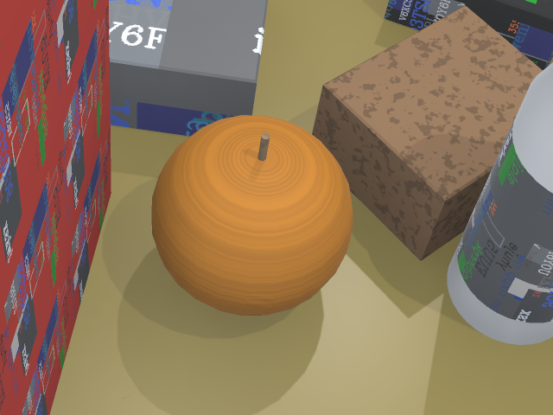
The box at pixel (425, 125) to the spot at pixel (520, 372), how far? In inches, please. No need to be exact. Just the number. 3
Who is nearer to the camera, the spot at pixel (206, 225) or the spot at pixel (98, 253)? spot at pixel (206, 225)
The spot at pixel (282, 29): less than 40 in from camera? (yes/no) yes
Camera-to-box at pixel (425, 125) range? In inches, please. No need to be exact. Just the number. 15
